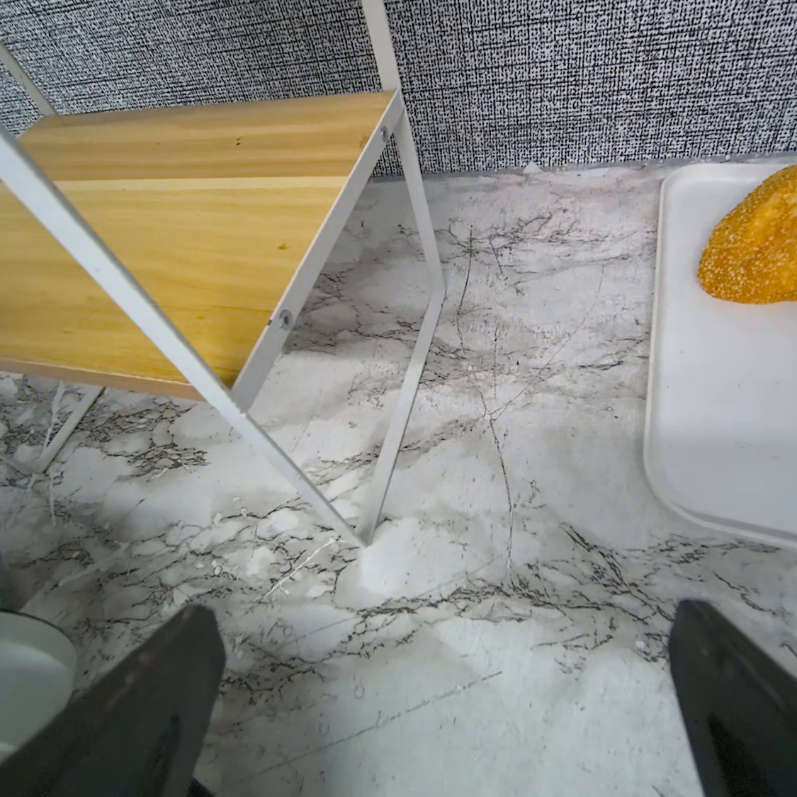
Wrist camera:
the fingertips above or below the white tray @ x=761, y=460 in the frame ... below
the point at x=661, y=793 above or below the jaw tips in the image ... below
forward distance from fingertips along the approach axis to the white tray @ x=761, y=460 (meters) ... 0.167
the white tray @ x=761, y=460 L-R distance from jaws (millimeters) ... right: 186
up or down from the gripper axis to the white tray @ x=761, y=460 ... down
